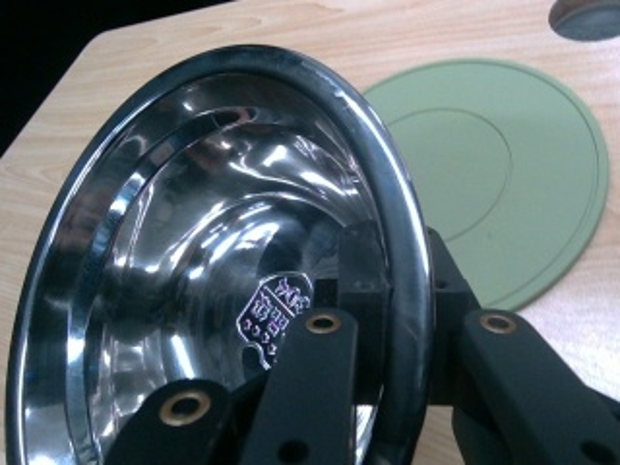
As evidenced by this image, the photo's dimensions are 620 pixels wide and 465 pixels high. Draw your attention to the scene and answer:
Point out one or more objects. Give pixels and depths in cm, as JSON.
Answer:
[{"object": "green mat", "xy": [520, 183], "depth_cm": 18.0}, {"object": "steel bowl", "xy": [208, 281], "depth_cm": 18.0}]

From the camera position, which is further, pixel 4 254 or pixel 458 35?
pixel 4 254

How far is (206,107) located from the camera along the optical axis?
0.151 m

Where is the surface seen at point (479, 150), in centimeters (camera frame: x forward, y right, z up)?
(19.8, 8.3, 4.0)

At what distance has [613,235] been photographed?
0.507ft

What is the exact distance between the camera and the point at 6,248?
0.379 m

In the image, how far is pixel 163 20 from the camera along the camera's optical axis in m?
0.468

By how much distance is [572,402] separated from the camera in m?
0.051

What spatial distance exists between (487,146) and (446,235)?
0.168 ft

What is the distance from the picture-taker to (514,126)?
0.195 meters

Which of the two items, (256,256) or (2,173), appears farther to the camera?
(2,173)

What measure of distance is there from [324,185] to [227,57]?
0.169 ft

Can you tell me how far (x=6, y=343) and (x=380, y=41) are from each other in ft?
1.088

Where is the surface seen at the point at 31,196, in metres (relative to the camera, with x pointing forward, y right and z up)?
(0.406, -0.252, 0.033)

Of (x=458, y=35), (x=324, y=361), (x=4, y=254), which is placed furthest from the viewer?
(x=4, y=254)

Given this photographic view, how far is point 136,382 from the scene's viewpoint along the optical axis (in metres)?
0.173

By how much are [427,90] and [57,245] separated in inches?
7.67

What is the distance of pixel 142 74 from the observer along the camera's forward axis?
0.425 meters
